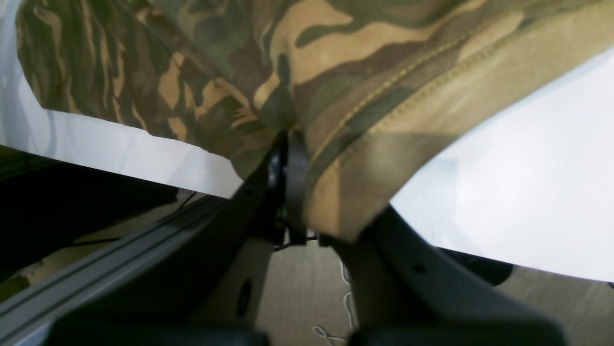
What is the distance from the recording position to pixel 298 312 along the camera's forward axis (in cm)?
121.9

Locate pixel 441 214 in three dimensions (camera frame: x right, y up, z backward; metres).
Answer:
(0.079, -0.024, -0.155)

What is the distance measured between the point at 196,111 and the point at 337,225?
131 mm

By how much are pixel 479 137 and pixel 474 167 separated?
0.65 inches

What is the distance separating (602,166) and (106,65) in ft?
1.001

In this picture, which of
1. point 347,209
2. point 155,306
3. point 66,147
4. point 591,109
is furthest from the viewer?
point 66,147

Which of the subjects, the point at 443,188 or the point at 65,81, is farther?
the point at 65,81

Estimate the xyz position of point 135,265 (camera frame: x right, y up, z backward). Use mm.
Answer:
(-154, -82, -234)

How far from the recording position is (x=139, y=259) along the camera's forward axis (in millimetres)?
241

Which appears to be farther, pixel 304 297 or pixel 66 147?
pixel 304 297

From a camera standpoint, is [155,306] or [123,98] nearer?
[155,306]

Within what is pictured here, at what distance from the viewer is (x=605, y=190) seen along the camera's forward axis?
125 mm

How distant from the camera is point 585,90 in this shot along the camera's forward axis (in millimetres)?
117

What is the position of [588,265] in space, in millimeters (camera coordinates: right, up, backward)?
(149, -49, -137)

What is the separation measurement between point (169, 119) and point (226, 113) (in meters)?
0.051

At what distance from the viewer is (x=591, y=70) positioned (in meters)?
0.114

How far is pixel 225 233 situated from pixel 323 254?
1.067 metres

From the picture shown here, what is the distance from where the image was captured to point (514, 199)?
140mm

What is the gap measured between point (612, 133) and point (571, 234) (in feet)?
0.174

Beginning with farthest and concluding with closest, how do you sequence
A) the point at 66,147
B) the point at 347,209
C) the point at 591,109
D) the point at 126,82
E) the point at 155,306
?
the point at 66,147 > the point at 126,82 > the point at 591,109 > the point at 347,209 > the point at 155,306

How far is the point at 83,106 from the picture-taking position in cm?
21.3

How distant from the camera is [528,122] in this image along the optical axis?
12.8 cm

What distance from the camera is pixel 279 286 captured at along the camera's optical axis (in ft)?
3.994
